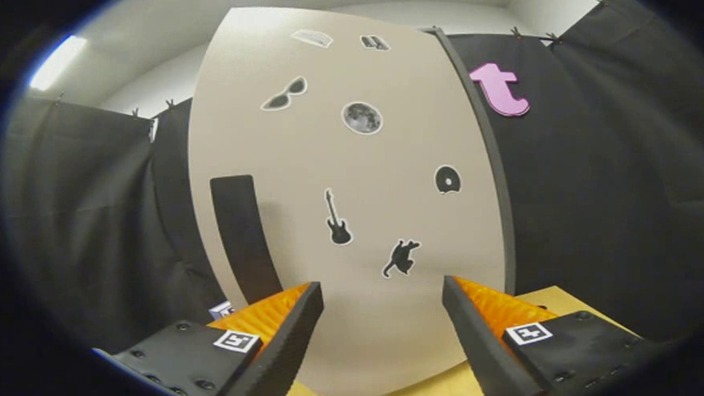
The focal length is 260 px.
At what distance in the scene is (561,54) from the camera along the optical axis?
60.5 cm

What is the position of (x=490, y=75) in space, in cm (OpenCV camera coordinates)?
(48.6, -50.4, 72.1)

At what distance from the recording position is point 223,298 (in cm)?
96.9

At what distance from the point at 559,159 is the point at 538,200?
0.617 feet

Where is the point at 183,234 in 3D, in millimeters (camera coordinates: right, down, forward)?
(-808, 205, 1022)

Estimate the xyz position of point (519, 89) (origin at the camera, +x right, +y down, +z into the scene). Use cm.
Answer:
(58.5, -44.0, 69.1)

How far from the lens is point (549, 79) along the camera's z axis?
64.0cm

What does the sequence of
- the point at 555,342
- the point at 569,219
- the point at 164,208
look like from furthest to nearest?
the point at 164,208 → the point at 569,219 → the point at 555,342

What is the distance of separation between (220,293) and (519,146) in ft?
4.503

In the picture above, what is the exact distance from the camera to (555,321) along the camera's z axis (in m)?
0.069

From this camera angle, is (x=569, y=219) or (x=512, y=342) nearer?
(x=512, y=342)

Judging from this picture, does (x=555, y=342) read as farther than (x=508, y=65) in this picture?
No

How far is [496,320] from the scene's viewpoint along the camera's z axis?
0.092m

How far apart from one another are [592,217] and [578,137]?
1.117ft

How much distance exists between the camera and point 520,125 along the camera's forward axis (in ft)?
2.305

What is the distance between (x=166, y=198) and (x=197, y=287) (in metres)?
0.518

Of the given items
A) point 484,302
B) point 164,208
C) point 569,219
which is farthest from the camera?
point 164,208

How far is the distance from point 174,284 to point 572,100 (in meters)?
1.963

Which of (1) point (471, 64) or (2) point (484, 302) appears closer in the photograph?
(2) point (484, 302)

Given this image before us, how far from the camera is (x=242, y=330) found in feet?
0.303

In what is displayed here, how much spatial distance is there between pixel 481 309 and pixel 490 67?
3.169ft

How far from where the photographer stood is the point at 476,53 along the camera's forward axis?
2.413ft

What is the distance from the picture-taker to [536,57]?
0.647 m
